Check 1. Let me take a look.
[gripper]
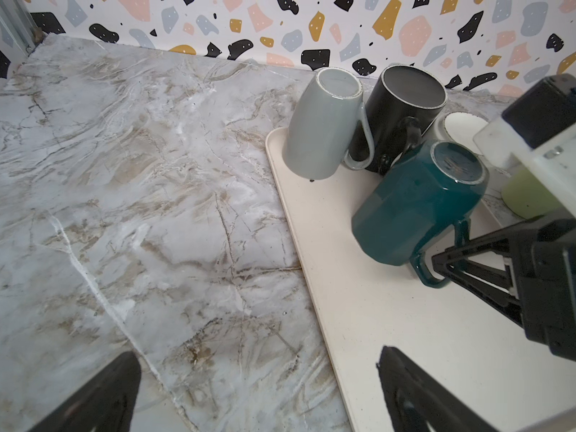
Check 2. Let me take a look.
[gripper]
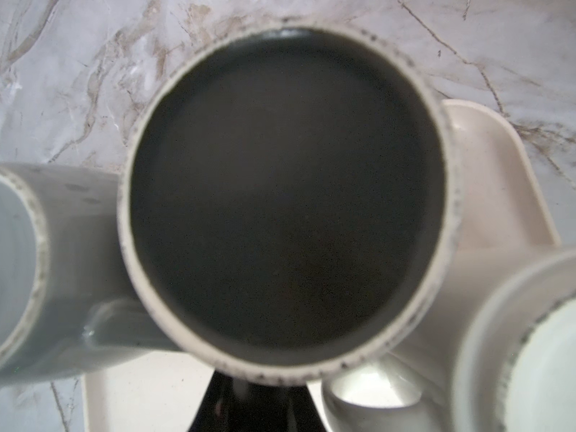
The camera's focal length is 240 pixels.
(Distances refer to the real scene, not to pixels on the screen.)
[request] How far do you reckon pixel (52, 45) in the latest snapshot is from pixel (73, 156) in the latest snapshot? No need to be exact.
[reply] Looks like 10 cm.
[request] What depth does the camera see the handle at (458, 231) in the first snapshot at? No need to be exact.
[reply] It's 22 cm away.
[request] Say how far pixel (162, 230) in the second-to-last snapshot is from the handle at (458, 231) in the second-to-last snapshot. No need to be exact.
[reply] About 28 cm.
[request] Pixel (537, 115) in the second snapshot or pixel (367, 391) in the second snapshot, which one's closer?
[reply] The closer one is pixel (367, 391) in the second snapshot.
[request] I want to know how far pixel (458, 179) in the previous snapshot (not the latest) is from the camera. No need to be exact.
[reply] I'd say 20 cm.
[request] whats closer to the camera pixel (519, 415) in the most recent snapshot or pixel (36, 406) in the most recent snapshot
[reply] Closer: pixel (519, 415) in the most recent snapshot
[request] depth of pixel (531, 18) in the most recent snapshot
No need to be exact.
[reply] Looks like 17 cm.
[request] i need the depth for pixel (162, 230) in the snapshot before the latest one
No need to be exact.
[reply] About 25 cm from the camera.
